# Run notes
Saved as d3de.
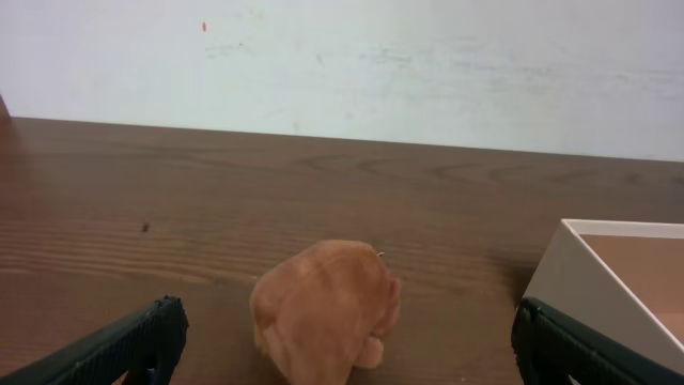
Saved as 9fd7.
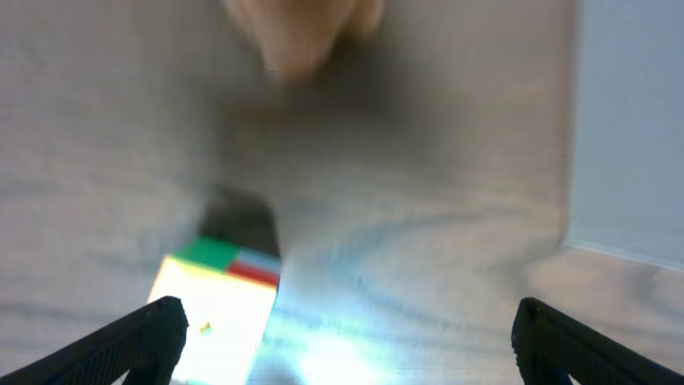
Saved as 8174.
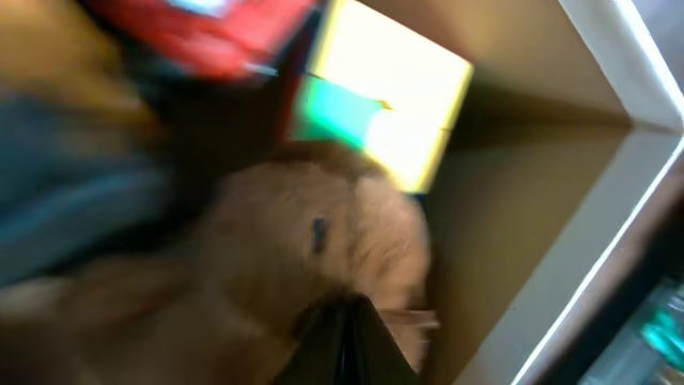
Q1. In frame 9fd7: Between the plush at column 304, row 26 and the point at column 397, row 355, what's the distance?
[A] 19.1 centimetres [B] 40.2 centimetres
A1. [A] 19.1 centimetres

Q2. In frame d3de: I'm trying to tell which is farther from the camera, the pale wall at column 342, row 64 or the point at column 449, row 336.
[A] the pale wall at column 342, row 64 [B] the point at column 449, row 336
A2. [A] the pale wall at column 342, row 64

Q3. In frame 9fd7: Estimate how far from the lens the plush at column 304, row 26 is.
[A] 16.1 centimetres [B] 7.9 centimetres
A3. [A] 16.1 centimetres

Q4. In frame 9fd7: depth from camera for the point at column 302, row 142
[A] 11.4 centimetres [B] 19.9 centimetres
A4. [B] 19.9 centimetres

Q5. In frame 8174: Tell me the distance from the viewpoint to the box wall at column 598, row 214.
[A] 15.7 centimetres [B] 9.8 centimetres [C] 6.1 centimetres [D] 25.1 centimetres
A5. [B] 9.8 centimetres

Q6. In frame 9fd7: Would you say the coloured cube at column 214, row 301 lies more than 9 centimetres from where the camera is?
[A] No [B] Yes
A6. [B] Yes

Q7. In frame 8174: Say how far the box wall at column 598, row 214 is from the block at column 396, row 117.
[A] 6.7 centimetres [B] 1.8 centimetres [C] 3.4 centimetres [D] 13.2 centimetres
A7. [A] 6.7 centimetres

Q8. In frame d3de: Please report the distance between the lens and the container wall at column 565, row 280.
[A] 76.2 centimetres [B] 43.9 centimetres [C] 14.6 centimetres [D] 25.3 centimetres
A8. [D] 25.3 centimetres

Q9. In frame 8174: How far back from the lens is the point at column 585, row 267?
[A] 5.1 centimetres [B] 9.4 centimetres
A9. [B] 9.4 centimetres

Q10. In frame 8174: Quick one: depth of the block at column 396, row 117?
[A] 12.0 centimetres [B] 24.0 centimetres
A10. [A] 12.0 centimetres

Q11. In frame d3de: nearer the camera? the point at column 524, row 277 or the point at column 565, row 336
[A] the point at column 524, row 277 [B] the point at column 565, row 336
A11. [B] the point at column 565, row 336

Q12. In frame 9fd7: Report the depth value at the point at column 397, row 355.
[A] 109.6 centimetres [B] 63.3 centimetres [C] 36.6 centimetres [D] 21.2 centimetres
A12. [D] 21.2 centimetres

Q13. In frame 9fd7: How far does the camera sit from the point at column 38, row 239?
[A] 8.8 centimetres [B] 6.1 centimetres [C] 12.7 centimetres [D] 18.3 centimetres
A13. [D] 18.3 centimetres

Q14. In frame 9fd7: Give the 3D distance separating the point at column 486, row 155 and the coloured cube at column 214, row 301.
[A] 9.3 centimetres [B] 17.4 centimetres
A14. [B] 17.4 centimetres

